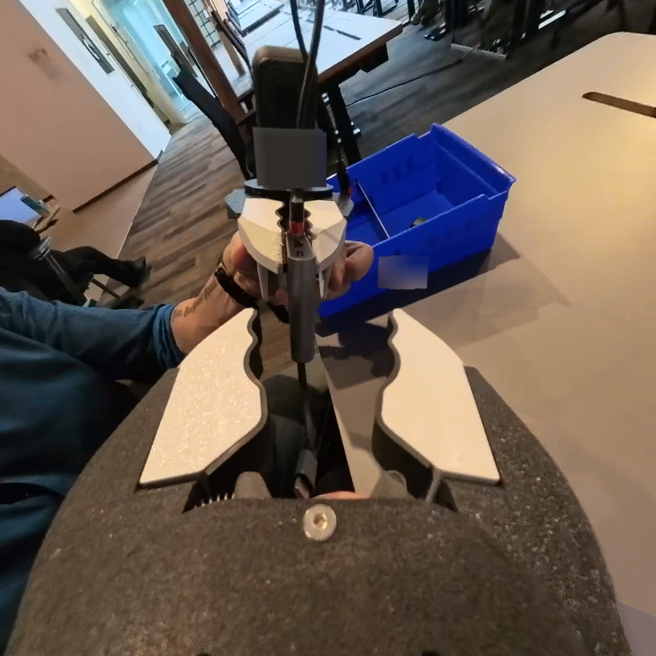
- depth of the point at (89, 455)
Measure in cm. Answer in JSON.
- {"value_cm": 33.5}
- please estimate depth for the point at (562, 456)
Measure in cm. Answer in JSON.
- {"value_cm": 24.5}
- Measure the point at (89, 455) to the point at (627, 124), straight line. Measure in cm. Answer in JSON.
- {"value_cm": 87.9}
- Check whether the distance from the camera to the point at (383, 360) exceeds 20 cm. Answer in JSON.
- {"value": true}
